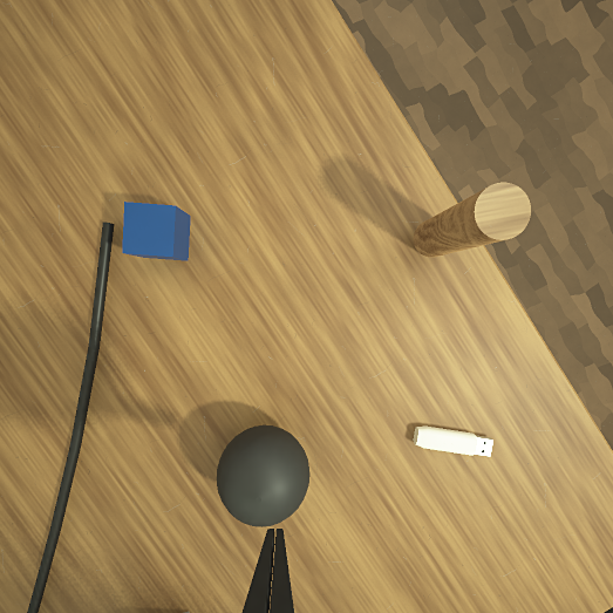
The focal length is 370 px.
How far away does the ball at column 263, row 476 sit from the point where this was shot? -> 0.199 meters from the camera.
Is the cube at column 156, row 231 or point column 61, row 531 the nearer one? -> The cube at column 156, row 231 is closer.
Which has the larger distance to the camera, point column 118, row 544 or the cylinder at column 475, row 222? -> Point column 118, row 544 is the farther one.
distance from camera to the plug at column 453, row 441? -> It's about 0.246 meters away.
